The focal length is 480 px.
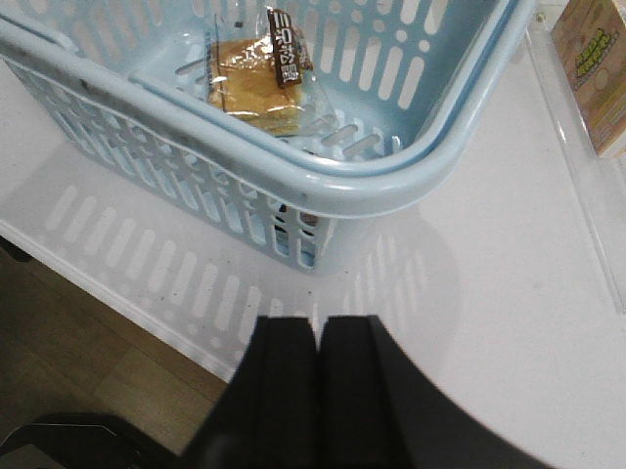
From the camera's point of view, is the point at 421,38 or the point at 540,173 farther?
the point at 540,173

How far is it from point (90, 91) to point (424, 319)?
0.269m

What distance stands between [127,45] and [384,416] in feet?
1.400

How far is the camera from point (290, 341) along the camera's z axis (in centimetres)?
10.0

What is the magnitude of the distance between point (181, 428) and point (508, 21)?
101.4 centimetres

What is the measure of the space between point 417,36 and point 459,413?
13.27 inches

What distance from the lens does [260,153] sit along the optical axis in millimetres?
195

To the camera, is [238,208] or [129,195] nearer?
[238,208]

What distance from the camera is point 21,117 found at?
0.424 meters

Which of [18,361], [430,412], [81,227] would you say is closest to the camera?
[430,412]

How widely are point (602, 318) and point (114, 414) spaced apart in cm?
97.2

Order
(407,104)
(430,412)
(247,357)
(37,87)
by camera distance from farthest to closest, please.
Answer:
(407,104)
(37,87)
(247,357)
(430,412)

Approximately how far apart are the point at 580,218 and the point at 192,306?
12.88 inches

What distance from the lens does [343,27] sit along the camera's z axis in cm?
38.8

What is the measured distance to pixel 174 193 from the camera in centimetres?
36.9

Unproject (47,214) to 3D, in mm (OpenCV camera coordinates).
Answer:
(-207, -7, 383)

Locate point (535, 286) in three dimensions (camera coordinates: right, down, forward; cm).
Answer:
(17.6, 5.0, 37.9)

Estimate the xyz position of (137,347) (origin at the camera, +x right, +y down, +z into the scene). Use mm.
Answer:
(-389, 281, 1094)

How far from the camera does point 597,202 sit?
0.419 m

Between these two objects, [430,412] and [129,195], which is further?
[129,195]

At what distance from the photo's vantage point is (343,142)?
0.428m

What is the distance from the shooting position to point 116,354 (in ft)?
3.559

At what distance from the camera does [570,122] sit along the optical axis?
457 millimetres
